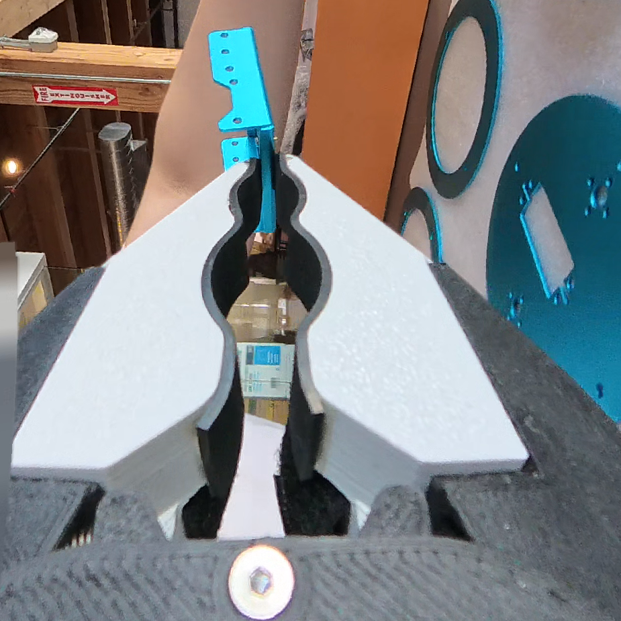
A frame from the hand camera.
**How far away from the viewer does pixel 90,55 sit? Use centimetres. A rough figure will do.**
260

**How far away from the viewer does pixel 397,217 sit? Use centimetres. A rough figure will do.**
47

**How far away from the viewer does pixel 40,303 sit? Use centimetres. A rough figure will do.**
381

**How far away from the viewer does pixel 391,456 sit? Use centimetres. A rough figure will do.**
7

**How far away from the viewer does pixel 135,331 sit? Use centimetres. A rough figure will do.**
8

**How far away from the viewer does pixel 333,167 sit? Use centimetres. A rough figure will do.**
48

